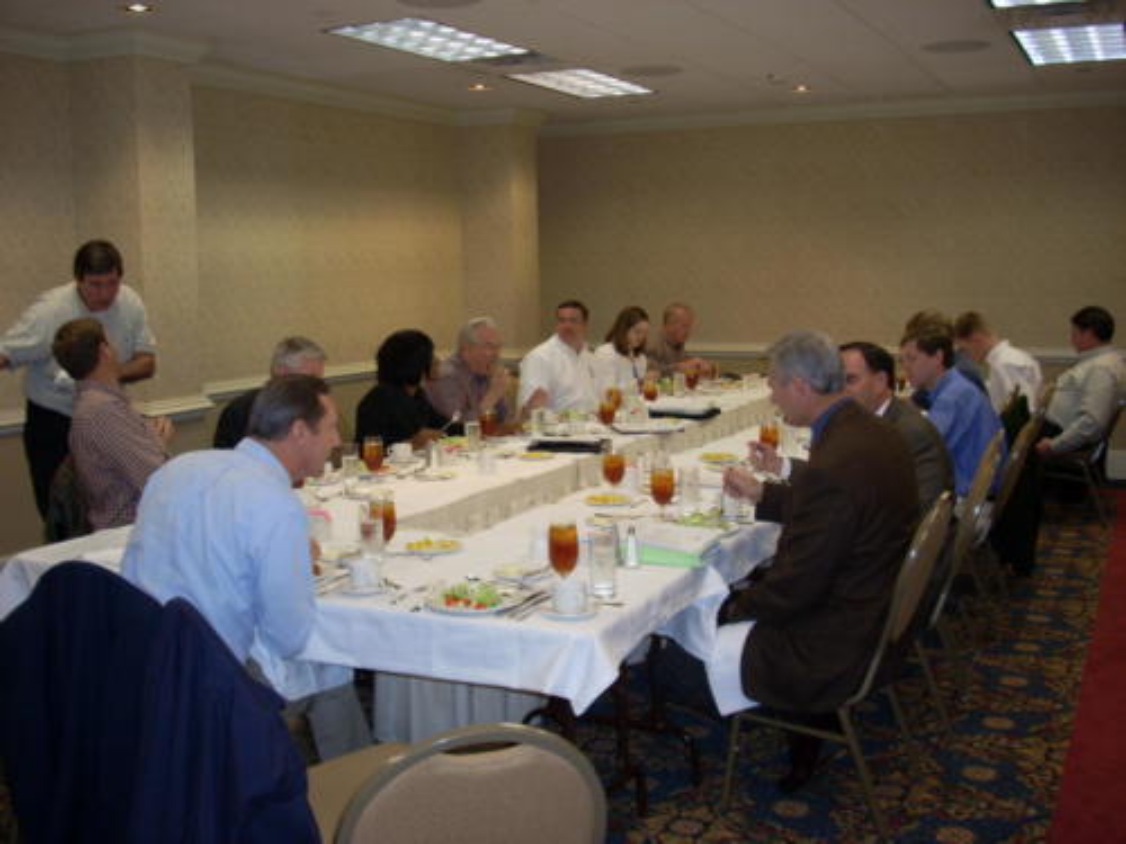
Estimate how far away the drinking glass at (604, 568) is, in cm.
312.9
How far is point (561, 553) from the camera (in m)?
3.071
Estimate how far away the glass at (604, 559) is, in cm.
312.9
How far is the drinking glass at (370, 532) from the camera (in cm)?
344.5
